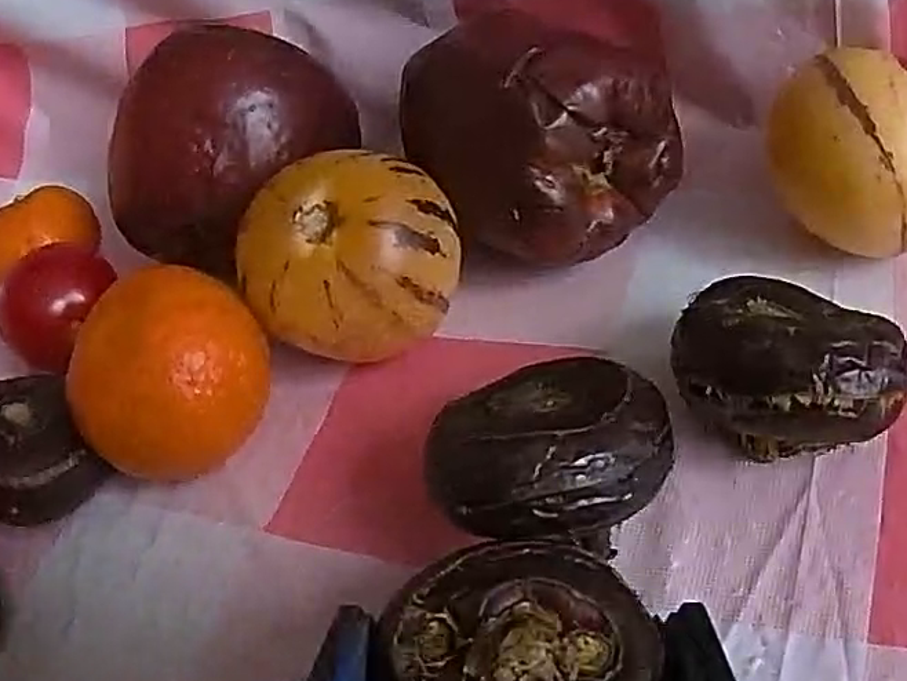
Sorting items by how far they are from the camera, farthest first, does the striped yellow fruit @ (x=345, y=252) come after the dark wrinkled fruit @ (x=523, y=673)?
No.

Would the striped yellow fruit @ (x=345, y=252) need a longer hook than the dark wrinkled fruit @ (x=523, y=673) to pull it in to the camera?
Yes.

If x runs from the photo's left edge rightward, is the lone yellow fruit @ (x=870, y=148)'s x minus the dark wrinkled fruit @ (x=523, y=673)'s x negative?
No.

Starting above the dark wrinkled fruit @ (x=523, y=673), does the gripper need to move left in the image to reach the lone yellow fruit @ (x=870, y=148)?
No.

